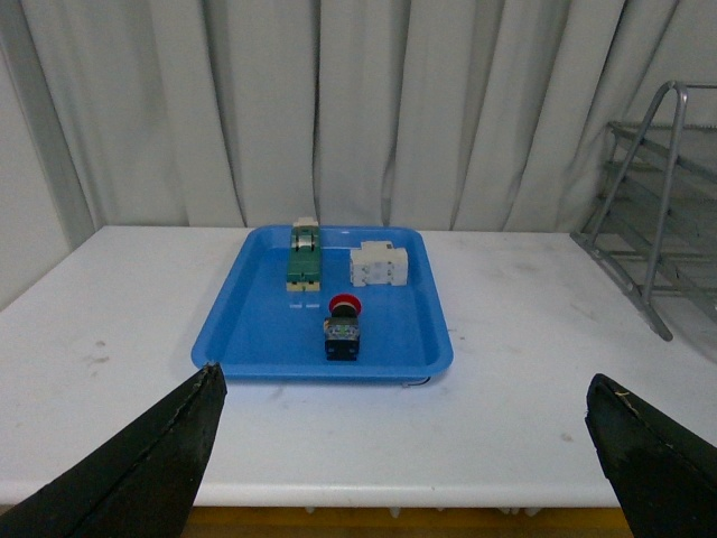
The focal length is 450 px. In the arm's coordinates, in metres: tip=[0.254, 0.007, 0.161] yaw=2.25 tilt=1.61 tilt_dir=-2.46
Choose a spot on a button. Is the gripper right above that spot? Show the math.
Button: at (340, 330)
Spot straight below the gripper: below the image
Offset right in the image ≈ -0.024 m
Offset up in the image ≈ 0.319 m
Image right, in the arm's axes = (cos(yaw), sin(yaw)) = (cos(2.25), sin(2.25)) = (-0.628, 0.778)
Image up, in the arm's axes = (-sin(yaw), cos(yaw)) = (-0.778, -0.628)
Move = offset right × image right + offset up × image up = -0.024 × (-0.628, 0.778) + 0.319 × (-0.778, -0.628) = (-0.233, -0.219) m
Target = tip + move = (0.254, 0.007) + (-0.233, -0.219) = (0.021, -0.212) m
Length of the move = √((-0.233)² + (-0.219)²) = 0.320 m
Lined up (within 0.02 m)? 0.320 ≥ 0.02, so no
